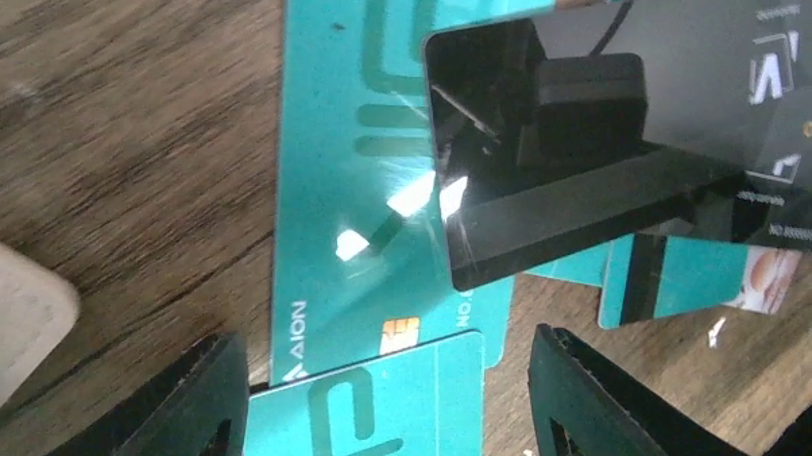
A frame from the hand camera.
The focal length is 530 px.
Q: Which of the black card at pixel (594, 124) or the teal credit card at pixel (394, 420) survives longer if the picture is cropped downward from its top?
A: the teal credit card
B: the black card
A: A
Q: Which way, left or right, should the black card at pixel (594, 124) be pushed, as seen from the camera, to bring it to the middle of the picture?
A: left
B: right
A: A
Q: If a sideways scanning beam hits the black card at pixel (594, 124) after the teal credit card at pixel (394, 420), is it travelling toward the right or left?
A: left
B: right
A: B
